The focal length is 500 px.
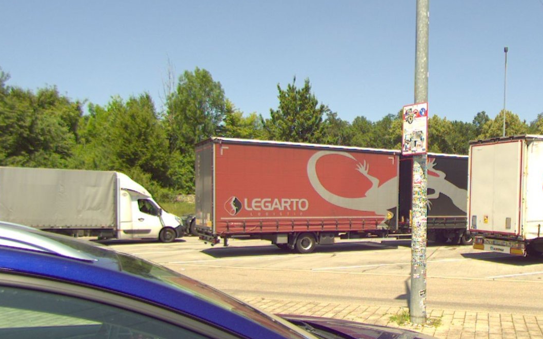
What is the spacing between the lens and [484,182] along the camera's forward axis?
16283 millimetres

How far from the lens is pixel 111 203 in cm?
2353

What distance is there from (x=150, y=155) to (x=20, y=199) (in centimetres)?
1683

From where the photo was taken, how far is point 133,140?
128 feet

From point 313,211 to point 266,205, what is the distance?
190 centimetres

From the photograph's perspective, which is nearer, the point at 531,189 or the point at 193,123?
the point at 531,189

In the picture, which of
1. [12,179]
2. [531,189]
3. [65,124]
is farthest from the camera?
[65,124]

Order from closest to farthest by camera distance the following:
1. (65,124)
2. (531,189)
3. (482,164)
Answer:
(531,189) → (482,164) → (65,124)

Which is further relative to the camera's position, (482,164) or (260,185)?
(260,185)

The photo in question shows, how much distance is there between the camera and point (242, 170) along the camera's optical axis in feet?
60.0

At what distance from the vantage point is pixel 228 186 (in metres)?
18.1

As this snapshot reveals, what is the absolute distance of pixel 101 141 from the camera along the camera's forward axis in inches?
1658

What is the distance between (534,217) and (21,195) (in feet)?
65.0

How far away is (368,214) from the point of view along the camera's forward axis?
792 inches

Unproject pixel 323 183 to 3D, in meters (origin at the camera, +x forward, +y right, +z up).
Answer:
(19.41, 2.03, -0.51)

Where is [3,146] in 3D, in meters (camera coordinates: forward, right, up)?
(40.65, -19.08, 1.39)

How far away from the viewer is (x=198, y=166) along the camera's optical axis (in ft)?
63.5

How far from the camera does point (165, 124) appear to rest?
46500 mm

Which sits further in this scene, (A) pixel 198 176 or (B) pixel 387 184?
(B) pixel 387 184

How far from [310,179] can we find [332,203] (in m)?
1.25

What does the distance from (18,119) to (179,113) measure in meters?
11.0

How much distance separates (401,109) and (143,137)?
34785mm

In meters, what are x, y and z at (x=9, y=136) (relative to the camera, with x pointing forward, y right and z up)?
(39.54, -18.13, 2.00)
